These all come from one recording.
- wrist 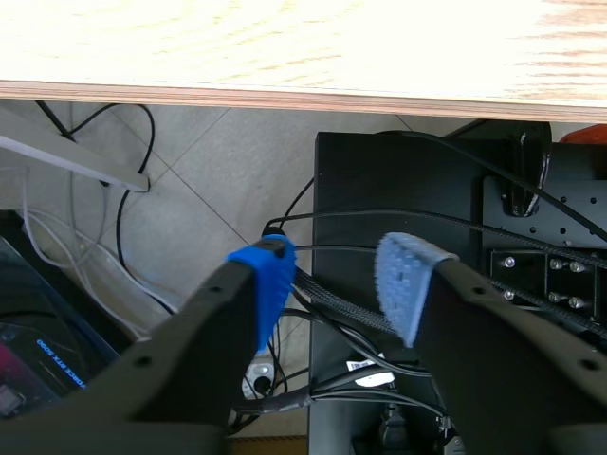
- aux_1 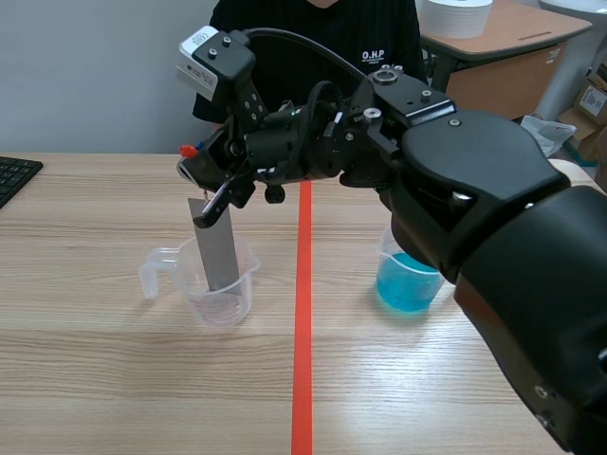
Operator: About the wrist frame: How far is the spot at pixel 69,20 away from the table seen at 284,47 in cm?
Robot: 6.6
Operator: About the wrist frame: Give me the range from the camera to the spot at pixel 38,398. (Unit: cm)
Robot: 60.0
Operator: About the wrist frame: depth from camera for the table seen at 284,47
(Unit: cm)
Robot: 11.7
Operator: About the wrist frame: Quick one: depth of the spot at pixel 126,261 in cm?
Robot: 82.7
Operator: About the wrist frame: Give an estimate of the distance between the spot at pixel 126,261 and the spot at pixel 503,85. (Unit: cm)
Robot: 85.2
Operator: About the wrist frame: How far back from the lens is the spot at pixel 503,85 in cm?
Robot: 12.2
